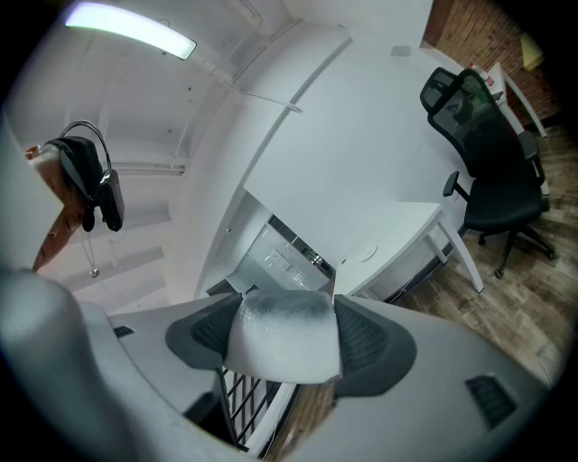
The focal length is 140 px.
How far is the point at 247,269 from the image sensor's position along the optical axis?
15.710 ft

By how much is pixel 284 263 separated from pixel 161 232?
365.1 centimetres

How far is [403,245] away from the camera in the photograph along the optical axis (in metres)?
0.570

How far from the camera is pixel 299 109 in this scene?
3.776 feet

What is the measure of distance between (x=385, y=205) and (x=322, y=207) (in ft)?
1.918

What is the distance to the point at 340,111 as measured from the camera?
1.022m

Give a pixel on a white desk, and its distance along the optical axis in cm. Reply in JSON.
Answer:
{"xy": [397, 236], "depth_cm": 67.5}

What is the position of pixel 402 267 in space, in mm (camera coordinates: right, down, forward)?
(1134, 383, 1088)

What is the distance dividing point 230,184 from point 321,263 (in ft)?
11.066

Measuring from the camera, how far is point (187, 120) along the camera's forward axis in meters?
1.399

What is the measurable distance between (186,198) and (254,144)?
1.635 metres

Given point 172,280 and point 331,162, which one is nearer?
point 331,162

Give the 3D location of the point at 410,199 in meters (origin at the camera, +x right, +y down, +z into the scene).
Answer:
(1.097, -0.260, 0.961)

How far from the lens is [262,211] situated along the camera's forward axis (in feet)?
12.959

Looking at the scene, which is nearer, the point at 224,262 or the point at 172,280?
the point at 172,280

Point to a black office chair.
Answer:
(488, 153)

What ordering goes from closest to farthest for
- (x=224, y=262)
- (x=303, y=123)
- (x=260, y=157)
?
(x=303, y=123), (x=260, y=157), (x=224, y=262)

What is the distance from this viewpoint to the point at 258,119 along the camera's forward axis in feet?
4.261

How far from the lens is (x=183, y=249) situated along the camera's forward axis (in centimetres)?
247.9
